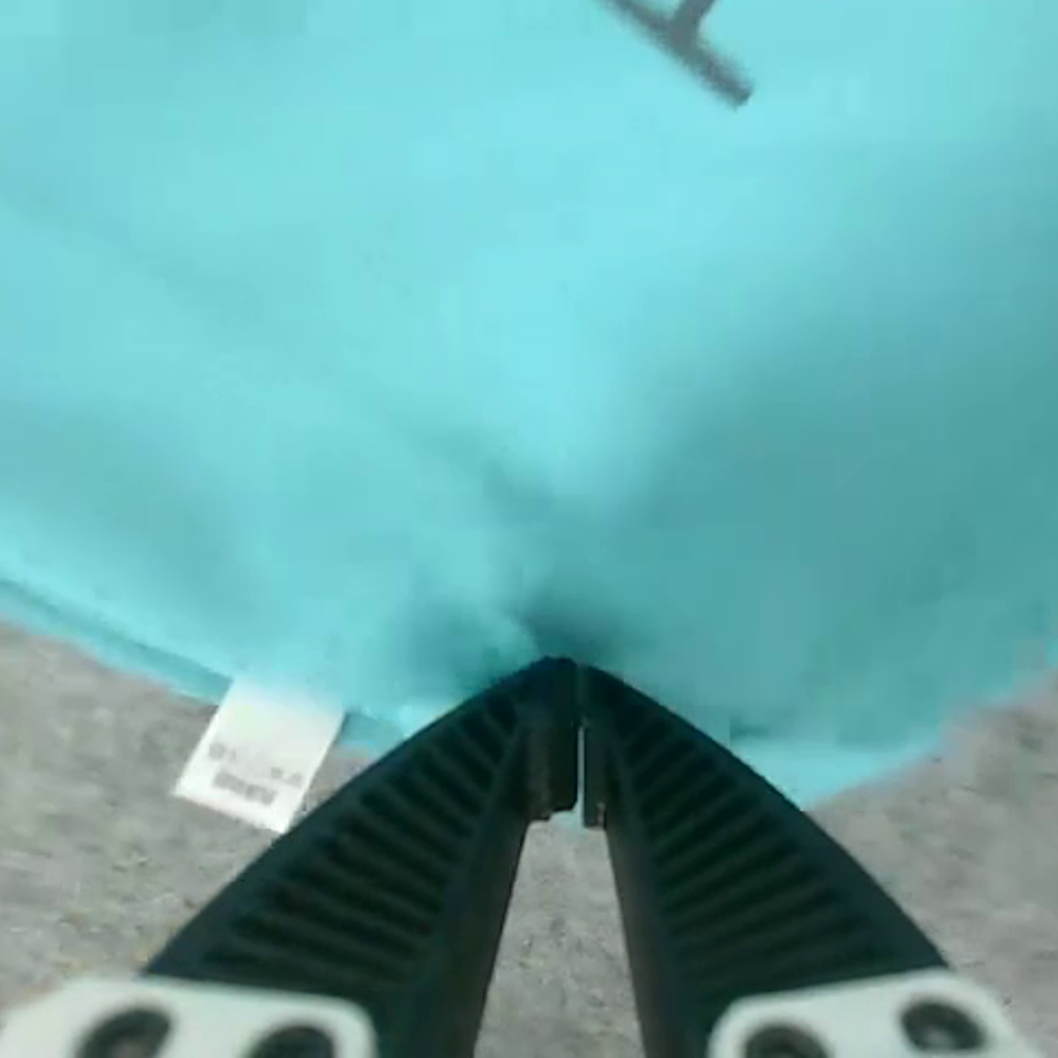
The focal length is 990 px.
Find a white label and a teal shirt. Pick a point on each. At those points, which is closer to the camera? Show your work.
White label: at (256, 752), depth ~ 16.9 cm
Teal shirt: at (801, 355), depth ~ 12.3 cm
Depths: 12.3 < 16.9
Answer: teal shirt
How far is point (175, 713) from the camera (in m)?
0.17
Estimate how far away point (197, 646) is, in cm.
15.1
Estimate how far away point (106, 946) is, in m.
0.20
